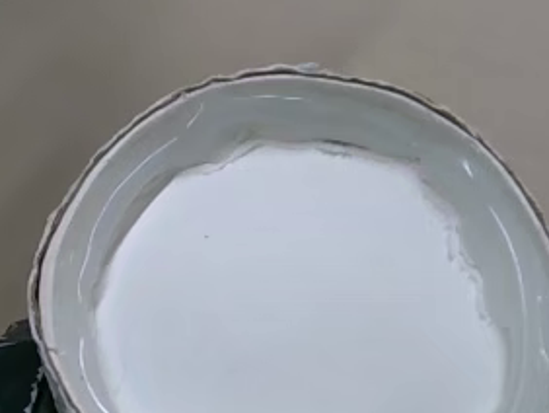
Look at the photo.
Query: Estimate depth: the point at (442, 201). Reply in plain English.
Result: The depth is 8.5 cm.
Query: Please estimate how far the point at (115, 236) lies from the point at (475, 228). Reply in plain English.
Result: roughly 3.8 cm
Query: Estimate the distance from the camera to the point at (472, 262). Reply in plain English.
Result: Roughly 8.1 cm.
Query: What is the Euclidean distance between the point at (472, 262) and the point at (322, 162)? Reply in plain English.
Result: The distance is about 1.9 cm.
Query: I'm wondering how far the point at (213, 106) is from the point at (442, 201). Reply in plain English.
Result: They're about 2.7 cm apart.
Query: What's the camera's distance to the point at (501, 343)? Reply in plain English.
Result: I'd estimate 7.5 cm.
